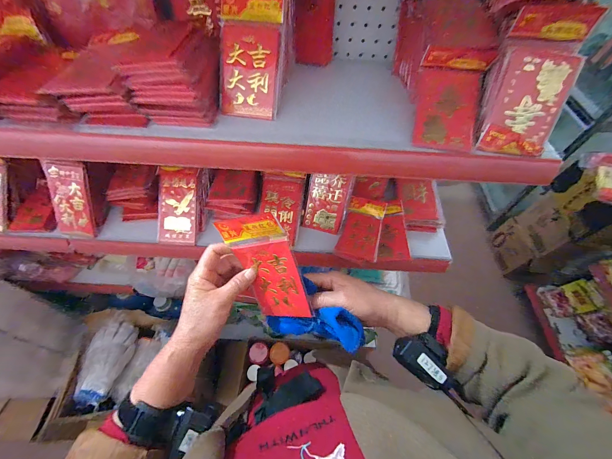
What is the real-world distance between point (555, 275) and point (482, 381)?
4.720 feet

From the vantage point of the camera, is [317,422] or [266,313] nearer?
[317,422]

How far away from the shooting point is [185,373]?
0.306 m

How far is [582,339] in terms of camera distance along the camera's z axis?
3.778 feet

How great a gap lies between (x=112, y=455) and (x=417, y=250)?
562 millimetres

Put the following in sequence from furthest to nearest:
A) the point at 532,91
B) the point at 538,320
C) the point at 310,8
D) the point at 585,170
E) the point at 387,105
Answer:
1. the point at 538,320
2. the point at 585,170
3. the point at 387,105
4. the point at 310,8
5. the point at 532,91

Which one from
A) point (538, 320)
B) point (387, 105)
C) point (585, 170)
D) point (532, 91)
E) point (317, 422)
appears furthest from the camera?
point (538, 320)

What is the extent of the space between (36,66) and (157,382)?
1.680 ft

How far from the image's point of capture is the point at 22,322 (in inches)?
27.98

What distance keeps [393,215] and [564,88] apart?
349mm

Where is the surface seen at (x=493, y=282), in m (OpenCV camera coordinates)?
(1.170, 0.330, 1.627)

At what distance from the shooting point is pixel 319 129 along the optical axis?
24.21 inches

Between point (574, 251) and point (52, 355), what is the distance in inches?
81.53

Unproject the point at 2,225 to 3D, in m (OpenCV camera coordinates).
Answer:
(-0.691, -0.009, 0.596)

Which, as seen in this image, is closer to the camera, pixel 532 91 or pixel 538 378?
pixel 538 378

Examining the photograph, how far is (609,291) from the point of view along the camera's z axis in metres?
1.114

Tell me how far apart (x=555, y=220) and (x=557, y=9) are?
128.6 cm

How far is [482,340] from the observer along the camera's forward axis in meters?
0.312

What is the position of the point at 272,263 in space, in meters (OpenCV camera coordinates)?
(-0.042, 0.043, 0.333)

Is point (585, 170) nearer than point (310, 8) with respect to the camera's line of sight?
No

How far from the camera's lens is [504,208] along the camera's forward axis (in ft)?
5.070

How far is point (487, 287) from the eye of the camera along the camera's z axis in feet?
5.500

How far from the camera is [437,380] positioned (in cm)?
30.1
